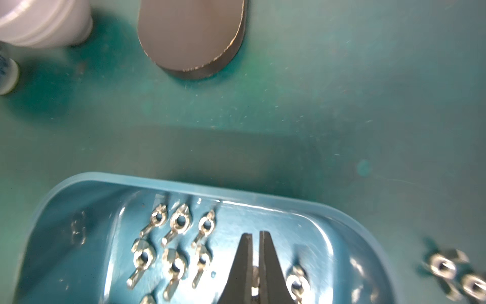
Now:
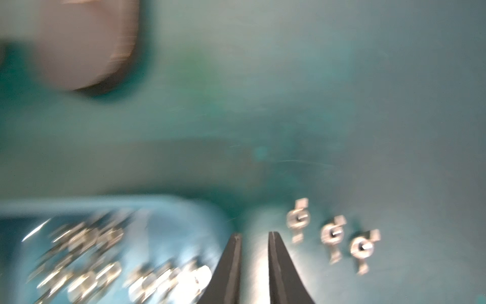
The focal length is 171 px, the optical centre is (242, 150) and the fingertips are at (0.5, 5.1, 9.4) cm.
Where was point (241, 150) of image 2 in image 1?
[343, 160]
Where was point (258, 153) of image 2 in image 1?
[362, 167]
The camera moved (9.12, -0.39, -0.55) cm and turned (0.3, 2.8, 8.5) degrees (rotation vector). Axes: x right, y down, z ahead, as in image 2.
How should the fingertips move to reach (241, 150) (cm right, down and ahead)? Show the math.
In image 1: (343, 160)
Lens distortion: small
Corrected for the turn = (343, 160) rotated by (-0.3, -2.8, -8.5) degrees = (332, 147)
Disparity in x = 332 - 241 = 91 px
Pixels from centre = 332 - 242 = 90 px
Depth = (focal length * move right - pixels from centre * move ahead) / disparity = (171 * 9.12 - 90 * (-0.55)) / 91 = (1559.52 - (-49.5)) / 91 = 1609.02 / 91 = 17.7 cm
Right of the camera = (x - centre x) * depth / focal length = (241 - 242) * 17.7 / 171 = -0.1 cm
Down from the camera = (y - centre y) * depth / focal length = (150 - 150) * 17.7 / 171 = 0.0 cm
From the fingertips = (right, down, depth) - fingertips = (-0.1, 0.0, 17.7) - (0.5, 5.1, 9.4) = (-0.6, -5.1, 8.3) cm
Between the fingers? no
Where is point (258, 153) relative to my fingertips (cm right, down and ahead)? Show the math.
In image 1: (362, 167)
Lens distortion: small
Corrected for the turn = (362, 167) rotated by (-0.3, -2.8, -8.5) degrees = (351, 151)
Disparity in x = 351 - 258 = 93 px
Pixels from centre = 351 - 242 = 109 px
Depth = (focal length * move right - pixels from centre * move ahead) / disparity = (171 * 9.12 - 109 * (-0.55)) / 93 = (1559.52 - (-59.95)) / 93 = 1619.47 / 93 = 17.4 cm
Right of the camera = (x - centre x) * depth / focal length = (258 - 242) * 17.4 / 171 = 1.6 cm
Down from the camera = (y - centre y) * depth / focal length = (153 - 150) * 17.4 / 171 = 0.3 cm
From the fingertips = (right, down, depth) - fingertips = (1.6, 0.3, 17.4) - (0.5, 5.1, 9.4) = (1.1, -4.8, 8.0) cm
Between the fingers? no
